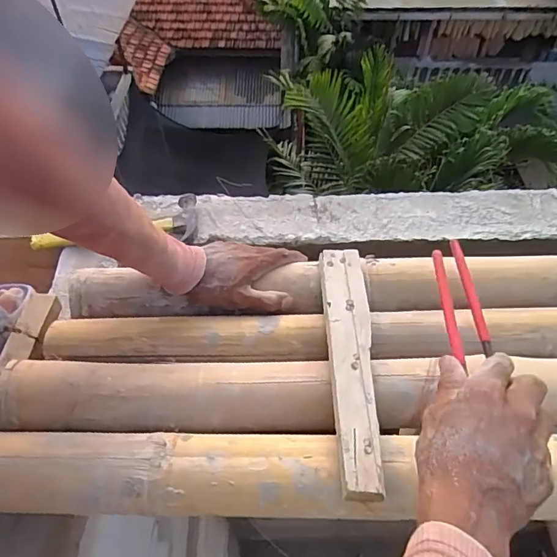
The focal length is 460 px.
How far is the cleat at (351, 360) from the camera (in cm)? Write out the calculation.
Endpoints: (339, 249), (365, 500)
Actual size: about 25.5 cm
Size in pixels = sqrt((365 - 339)^2 + (500 - 249)^2) = 252 px
Distance = focal length * actual size / size in pixels = 460 * 25.5 / 252 = 46.5 cm
